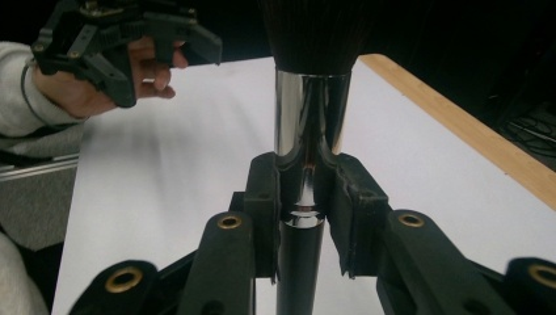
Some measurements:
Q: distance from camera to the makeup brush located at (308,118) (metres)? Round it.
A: Close to 0.08 m.
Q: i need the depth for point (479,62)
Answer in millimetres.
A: Its depth is about 1307 mm.
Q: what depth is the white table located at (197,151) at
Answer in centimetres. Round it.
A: Its depth is about 36 cm.
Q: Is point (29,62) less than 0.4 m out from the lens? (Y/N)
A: Y.
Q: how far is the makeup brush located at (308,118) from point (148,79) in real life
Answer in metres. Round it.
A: Close to 0.31 m.
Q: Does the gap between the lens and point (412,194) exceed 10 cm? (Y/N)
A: Y.
